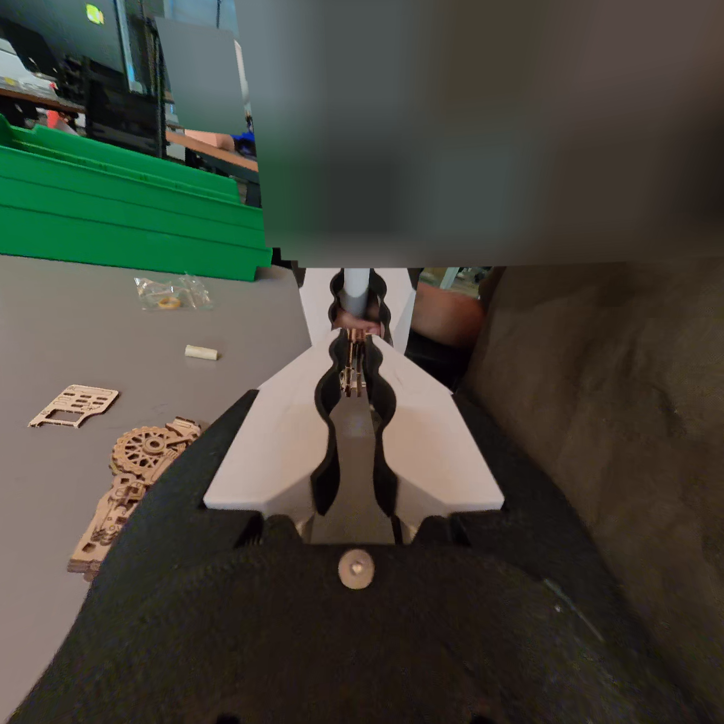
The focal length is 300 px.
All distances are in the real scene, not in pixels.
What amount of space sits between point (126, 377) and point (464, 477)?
256 mm

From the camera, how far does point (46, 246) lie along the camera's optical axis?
12.54 inches

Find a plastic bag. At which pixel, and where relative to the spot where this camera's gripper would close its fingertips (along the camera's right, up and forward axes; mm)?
(172, 293), offset (-207, 60, 180)

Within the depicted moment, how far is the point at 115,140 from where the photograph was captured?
94.06 inches

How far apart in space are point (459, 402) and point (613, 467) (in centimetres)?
10.7

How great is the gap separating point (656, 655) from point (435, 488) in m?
0.13

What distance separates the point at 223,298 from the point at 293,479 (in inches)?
14.20

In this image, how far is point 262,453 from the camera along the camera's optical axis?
74mm

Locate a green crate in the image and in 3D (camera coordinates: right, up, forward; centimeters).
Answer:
(117, 219), at (-26.5, 15.4, 32.9)

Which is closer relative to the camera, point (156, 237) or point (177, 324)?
point (177, 324)

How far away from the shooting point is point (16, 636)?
112 millimetres

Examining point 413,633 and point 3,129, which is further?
point 3,129

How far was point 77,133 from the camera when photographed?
7.063 feet

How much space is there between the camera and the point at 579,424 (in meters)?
0.16

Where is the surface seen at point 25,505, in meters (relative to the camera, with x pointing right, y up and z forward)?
(-0.160, -0.068, 0.145)

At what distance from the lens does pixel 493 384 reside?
0.24 m

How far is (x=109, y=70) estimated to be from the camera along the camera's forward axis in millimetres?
2128

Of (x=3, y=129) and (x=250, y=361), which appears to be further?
(x=3, y=129)

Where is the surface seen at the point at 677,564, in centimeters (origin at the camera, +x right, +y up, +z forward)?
(11.4, -7.3, 11.0)
